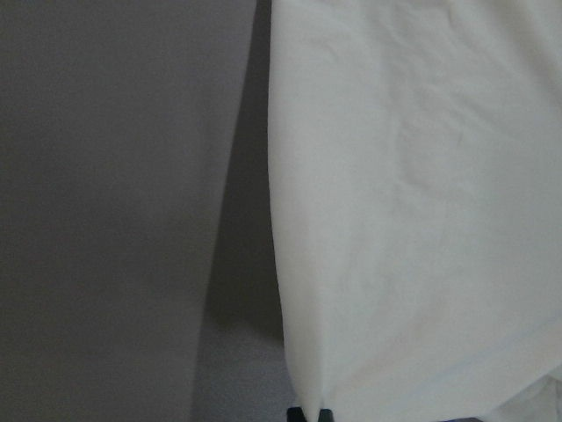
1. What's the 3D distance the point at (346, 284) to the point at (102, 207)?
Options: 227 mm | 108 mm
108 mm
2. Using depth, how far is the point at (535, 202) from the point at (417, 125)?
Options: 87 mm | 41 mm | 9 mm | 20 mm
87 mm
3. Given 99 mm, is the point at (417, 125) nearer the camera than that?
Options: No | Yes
No
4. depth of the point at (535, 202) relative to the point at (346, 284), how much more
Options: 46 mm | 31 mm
46 mm
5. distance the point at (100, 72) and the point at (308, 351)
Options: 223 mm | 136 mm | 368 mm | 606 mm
136 mm
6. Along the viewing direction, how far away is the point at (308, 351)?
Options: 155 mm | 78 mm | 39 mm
155 mm
